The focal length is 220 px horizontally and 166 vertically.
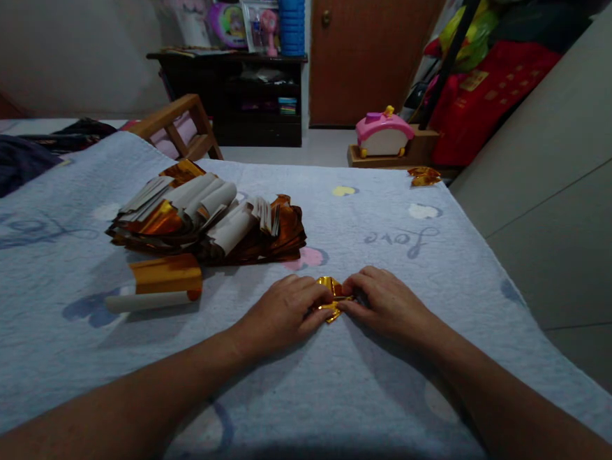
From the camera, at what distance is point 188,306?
298 millimetres

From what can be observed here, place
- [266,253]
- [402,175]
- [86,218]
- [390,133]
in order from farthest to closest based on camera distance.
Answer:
[390,133] > [402,175] > [86,218] > [266,253]

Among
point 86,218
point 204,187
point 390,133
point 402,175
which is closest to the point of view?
point 204,187

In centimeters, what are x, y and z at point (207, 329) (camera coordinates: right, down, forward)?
(-12.2, 16.4, 27.7)

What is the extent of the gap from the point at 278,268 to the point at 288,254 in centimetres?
3.2

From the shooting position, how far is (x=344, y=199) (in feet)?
1.554

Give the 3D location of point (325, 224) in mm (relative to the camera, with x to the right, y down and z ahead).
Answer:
(38, -15, 416)

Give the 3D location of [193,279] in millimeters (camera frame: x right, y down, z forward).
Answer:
(-166, 97, 329)

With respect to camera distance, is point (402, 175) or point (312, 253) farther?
point (402, 175)

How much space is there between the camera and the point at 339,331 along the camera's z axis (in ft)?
0.911

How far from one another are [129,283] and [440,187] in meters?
0.652

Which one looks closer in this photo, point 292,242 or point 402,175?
point 292,242

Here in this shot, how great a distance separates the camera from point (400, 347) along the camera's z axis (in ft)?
0.794

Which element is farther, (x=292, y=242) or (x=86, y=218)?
(x=86, y=218)

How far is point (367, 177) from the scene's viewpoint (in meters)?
0.535

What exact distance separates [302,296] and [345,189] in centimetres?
35.5

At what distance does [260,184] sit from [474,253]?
46.6 cm

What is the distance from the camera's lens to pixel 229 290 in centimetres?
31.6

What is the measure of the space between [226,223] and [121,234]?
0.172 metres

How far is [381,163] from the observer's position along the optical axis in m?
1.033

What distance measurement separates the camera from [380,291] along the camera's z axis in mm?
254

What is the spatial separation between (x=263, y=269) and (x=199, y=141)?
85.6cm

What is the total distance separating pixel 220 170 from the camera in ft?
1.778
